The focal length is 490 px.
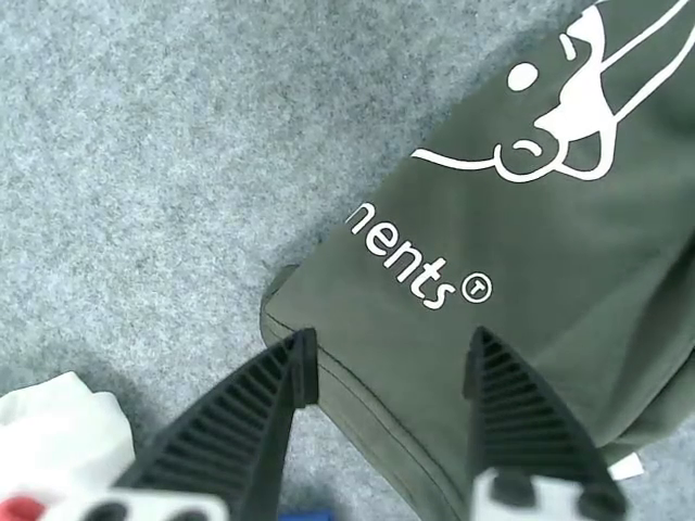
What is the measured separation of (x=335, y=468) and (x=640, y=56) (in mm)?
223

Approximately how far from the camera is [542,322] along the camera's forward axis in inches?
8.31

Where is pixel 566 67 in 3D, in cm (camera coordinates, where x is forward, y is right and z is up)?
(19.4, 8.7, 7.6)

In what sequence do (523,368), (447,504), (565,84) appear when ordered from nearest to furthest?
(523,368)
(565,84)
(447,504)

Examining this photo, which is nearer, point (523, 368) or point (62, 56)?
point (523, 368)

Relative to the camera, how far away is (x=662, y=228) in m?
0.207

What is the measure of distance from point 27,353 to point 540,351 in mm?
241

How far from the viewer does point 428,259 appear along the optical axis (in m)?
0.199

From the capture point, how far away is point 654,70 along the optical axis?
195mm

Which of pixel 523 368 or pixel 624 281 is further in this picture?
pixel 624 281

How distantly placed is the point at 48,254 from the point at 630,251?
260mm

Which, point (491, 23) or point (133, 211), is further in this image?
point (133, 211)

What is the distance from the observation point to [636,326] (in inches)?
8.29

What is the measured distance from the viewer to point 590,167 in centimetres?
20.1

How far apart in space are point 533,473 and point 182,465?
5.9 centimetres

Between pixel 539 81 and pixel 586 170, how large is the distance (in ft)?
0.135

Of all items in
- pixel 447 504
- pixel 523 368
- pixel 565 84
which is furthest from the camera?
pixel 447 504

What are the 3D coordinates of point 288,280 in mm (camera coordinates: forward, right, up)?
(202, -24, -8)

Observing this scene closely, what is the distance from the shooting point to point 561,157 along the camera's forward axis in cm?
19.8

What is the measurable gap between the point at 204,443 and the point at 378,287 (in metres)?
0.120

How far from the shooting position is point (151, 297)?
22.9 centimetres

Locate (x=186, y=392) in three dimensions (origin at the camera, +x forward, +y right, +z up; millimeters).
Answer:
(237, -77, -63)

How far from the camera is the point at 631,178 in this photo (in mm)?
204
